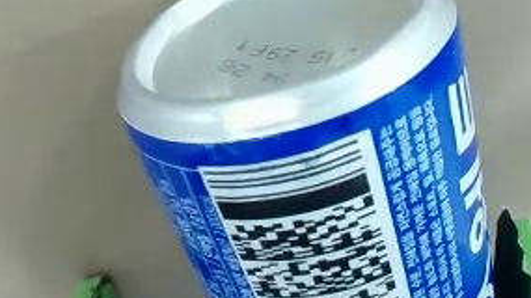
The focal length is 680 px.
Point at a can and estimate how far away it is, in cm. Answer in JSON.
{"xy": [297, 105], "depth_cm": 7.9}
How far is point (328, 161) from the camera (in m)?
0.08
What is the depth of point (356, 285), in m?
0.09
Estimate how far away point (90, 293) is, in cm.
13.4
